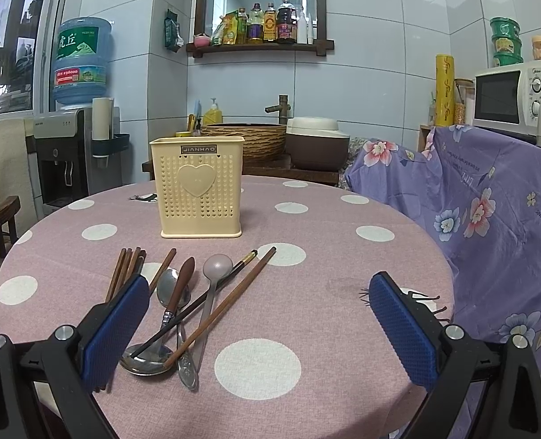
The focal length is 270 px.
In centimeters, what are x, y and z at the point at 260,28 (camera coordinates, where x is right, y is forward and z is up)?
(-4.0, 110.4, 93.2)

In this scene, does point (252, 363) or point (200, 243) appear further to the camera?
point (200, 243)

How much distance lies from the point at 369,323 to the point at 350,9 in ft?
4.835

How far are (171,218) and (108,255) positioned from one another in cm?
11.8

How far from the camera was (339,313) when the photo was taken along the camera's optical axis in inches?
10.75

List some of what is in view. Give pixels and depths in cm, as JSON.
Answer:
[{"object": "holder", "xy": [199, 188], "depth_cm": 39.9}]

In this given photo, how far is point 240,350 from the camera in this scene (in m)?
0.223

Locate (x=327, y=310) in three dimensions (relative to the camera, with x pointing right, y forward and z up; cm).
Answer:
(6.2, 27.9, -9.8)

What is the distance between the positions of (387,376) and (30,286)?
1.359 ft

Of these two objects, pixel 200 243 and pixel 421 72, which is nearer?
pixel 200 243

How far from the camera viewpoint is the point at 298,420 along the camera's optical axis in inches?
6.16

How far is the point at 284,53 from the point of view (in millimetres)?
1214

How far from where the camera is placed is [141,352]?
0.200 m

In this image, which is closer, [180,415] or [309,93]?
[180,415]

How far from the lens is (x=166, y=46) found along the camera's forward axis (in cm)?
100.7

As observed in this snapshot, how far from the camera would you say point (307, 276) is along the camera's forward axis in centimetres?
34.0

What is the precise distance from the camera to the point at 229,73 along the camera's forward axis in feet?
4.217

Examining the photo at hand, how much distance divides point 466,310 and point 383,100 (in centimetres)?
108.0
